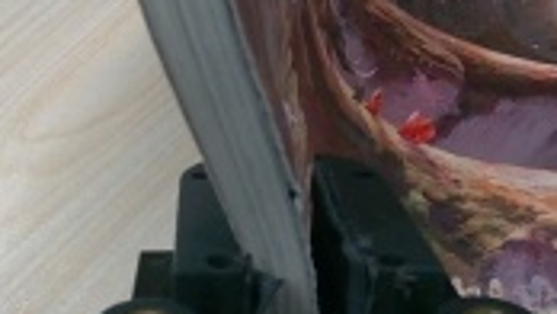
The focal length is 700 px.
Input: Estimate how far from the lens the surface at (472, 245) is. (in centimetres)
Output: 14.4 cm.
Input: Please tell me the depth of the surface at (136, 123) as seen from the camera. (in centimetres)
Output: 20.0 cm.
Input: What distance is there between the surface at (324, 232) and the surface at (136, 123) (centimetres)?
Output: 12.3 cm.
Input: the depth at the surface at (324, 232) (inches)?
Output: 3.5 in.
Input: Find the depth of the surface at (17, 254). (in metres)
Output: 0.177 m.
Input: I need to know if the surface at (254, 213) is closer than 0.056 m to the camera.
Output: No.
